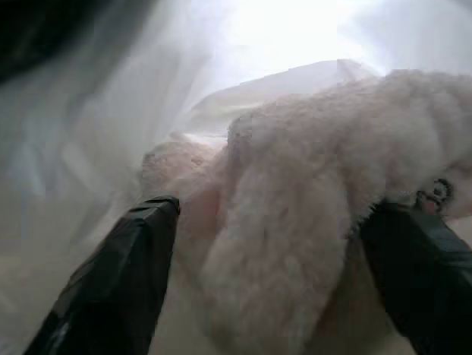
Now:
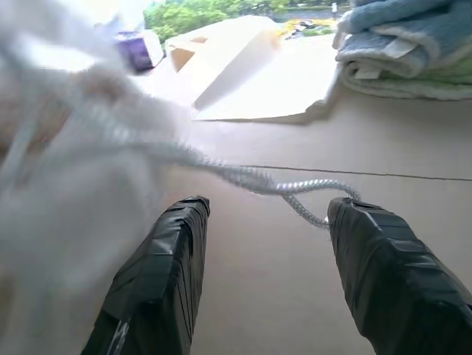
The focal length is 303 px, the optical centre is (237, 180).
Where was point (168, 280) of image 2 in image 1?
on the gripper
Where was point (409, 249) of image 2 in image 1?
on the gripper
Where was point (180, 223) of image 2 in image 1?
on the gripper
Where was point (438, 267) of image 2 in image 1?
on the gripper
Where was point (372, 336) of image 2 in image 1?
on the gripper
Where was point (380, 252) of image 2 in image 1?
on the gripper
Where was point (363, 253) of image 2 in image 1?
on the gripper
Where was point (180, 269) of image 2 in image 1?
on the gripper
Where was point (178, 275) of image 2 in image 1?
on the gripper
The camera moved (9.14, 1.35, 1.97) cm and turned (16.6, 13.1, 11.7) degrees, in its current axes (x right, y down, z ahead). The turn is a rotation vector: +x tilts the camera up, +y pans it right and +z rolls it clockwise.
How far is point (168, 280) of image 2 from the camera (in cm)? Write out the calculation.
In image 1: it moves with the camera, so can't triangulate
Depth by eye ≈ 5.9 cm
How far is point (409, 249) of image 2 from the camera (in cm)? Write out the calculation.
In image 1: it moves with the camera, so can't triangulate
Depth by eye ≈ 6.3 cm
